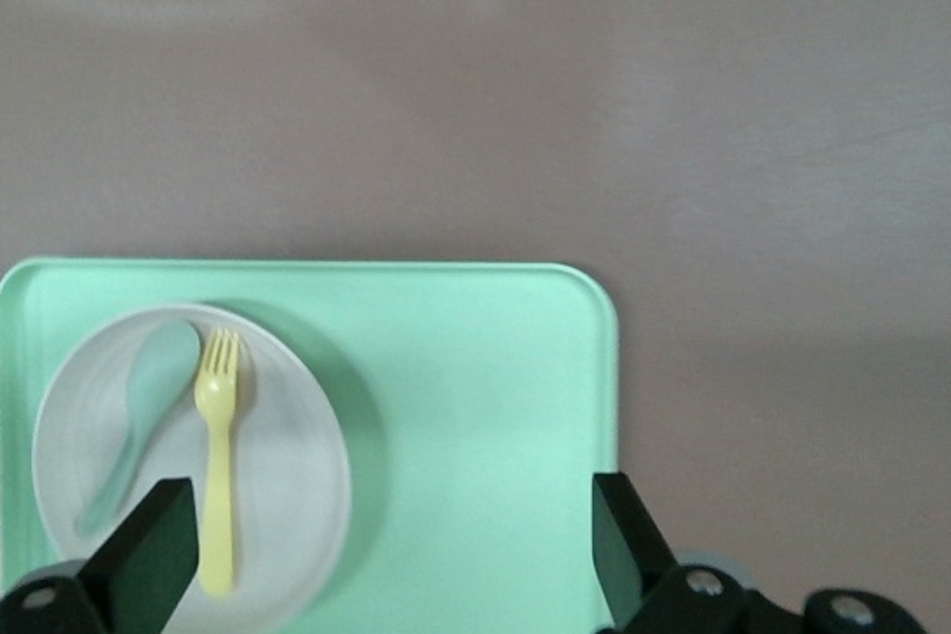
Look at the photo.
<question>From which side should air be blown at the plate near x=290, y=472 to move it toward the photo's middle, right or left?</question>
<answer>left</answer>
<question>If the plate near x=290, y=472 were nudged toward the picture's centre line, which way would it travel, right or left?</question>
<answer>right</answer>
